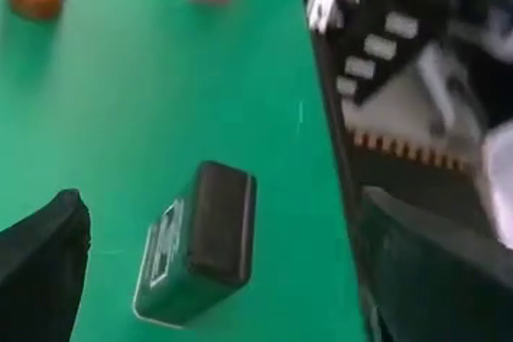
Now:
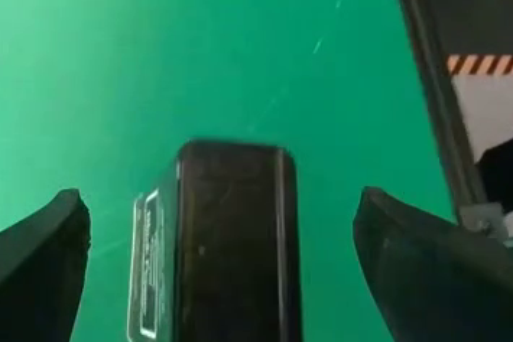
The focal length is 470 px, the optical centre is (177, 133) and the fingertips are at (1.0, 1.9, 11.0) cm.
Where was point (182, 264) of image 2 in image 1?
[194, 220]
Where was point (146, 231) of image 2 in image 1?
[162, 231]
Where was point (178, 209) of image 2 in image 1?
[194, 197]
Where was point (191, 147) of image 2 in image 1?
[204, 166]
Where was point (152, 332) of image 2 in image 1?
[163, 274]
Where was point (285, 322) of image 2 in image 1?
[242, 255]
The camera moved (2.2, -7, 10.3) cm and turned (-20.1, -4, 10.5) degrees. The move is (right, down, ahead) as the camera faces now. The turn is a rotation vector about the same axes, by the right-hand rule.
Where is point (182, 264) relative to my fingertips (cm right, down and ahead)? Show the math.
Match in image 1: (194, 220)
Lens distortion: small
With the camera's turn undone = (194, 220) rotated by (20.1, 4, -10.5) degrees = (228, 47)
Shift in y = 47 - 264 = -217 px
Pixels from centre = 47 - 133 = -86 px
Depth = (focal length * move down - pixels from centre * move ahead) / shift = (470 * (-7) - (-86) * 10.3) / (-217) = (-3290 - (-885.8)) / (-217) = -2404.2 / (-217) = 11.1 cm
Right of the camera = (x - centre x) * depth / focal length = (182 - 177) * 11.1 / 470 = 0.1 cm
Down from the camera = (y - centre y) * depth / focal length = (264 - 133) * 11.1 / 470 = 3.1 cm
From the fingertips = (right, down, depth) - fingertips = (0.1, 3.1, 11.1) - (1.0, 1.9, 11.0) = (-0.9, 1.2, 0.1) cm
Would closing now pinch that exact spot? maybe
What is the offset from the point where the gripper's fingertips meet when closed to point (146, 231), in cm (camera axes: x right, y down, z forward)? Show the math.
Match in image 1: (162, 231)
Lens distortion: small
With the camera's turn undone = (162, 231) rotated by (20.1, 4, -10.5) degrees = (198, 63)
Shift in y = 63 - 231 = -168 px
Pixels from centre = 63 - 133 = -70 px
Depth = (focal length * move down - pixels from centre * move ahead) / shift = (470 * (-7) - (-70) * 10.3) / (-168) = (-3290 - (-721)) / (-168) = -2569 / (-168) = 15.3 cm
Right of the camera = (x - centre x) * depth / focal length = (146 - 177) * 15.3 / 470 = -1.0 cm
Down from the camera = (y - centre y) * depth / focal length = (231 - 133) * 15.3 / 470 = 3.2 cm
From the fingertips = (right, down, depth) - fingertips = (-1.0, 3.2, 15.3) - (1.0, 1.9, 11.0) = (-2.0, 1.3, 4.3) cm
Would closing now pinch that exact spot? no
